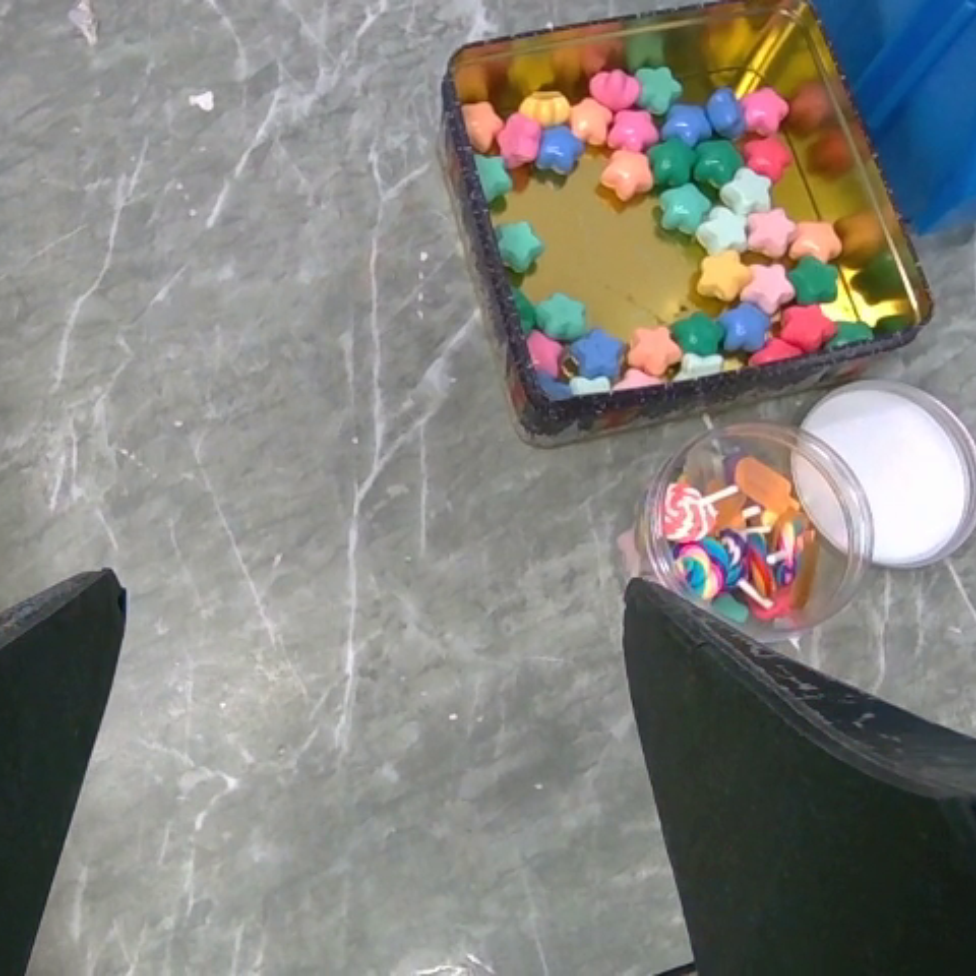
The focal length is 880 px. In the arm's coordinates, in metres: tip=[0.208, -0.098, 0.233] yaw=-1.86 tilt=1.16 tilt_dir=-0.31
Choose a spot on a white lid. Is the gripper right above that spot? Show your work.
White lid: pixel (889, 428)
Going straight down, the gripper lands at: (366, 681)
Gap right in the picture ≈ 0.233 m
Gap up in the picture ≈ 0.114 m
Picture right, in the arm's axes = (cos(yaw), sin(yaw)) = (cos(-1.86), sin(-1.86)) = (-0.285, -0.958)
Picture up, in the arm's axes = (-sin(yaw), cos(yaw)) = (0.958, -0.285)
Move = gap right * picture right + gap up * picture up = 0.233 * (-0.285, -0.958) + 0.114 * (0.958, -0.285) = (0.043, -0.256) m
Target = tip + move = (0.208, -0.098) + (0.043, -0.256) = (0.251, -0.354) m
Distance to move = sqrt(0.043^2 + (-0.256)^2) = 0.260 m
Lined up (within 0.02 m)? 0.260 >= 0.02, so no
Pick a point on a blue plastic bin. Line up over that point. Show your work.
Blue plastic bin: pixel (936, 55)
Going straight down, the gripper lands at: (366, 681)
Gap right in the picture ≈ 0.227 m
Gap up in the picture ≈ 0.248 m
Picture right, in the arm's axes = (cos(yaw), sin(yaw)) = (cos(-1.86), sin(-1.86)) = (-0.285, -0.958)
Picture up, in the arm's axes = (-sin(yaw), cos(yaw)) = (0.958, -0.285)
Move = gap right * picture right + gap up * picture up = 0.227 * (-0.285, -0.958) + 0.248 * (0.958, -0.285) = (0.173, -0.288) m
Target = tip + move = (0.208, -0.098) + (0.173, -0.288) = (0.381, -0.386) m
Distance to move = sqrt(0.173^2 + (-0.288)^2) = 0.336 m
Lined up to begin with (within 0.02 m)? 0.336 >= 0.02, so no
